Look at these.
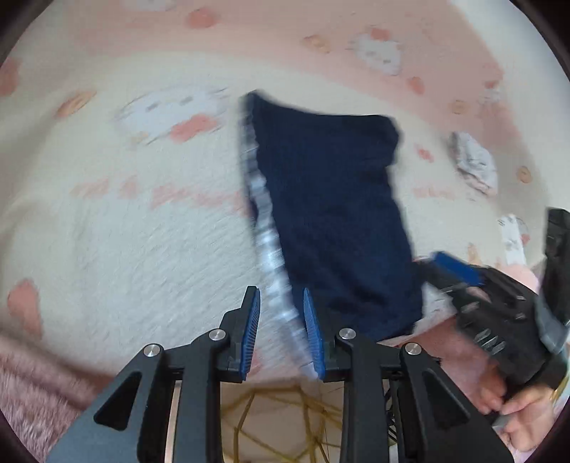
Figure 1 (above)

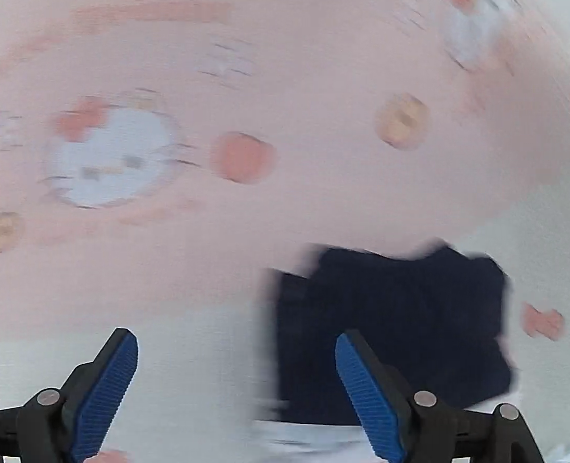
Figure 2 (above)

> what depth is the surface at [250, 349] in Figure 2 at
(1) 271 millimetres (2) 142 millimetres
1
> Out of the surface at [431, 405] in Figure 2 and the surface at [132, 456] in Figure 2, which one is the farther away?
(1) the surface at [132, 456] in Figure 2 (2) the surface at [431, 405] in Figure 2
1
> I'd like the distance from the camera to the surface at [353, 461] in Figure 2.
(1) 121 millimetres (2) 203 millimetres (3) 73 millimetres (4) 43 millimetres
2
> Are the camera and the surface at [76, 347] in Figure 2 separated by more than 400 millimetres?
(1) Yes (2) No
2
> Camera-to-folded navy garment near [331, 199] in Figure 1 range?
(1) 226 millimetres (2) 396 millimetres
1
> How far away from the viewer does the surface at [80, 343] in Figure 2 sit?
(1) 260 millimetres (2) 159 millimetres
1
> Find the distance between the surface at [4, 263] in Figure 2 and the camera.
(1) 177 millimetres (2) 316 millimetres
2
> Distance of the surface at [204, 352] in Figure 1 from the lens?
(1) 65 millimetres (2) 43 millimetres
1
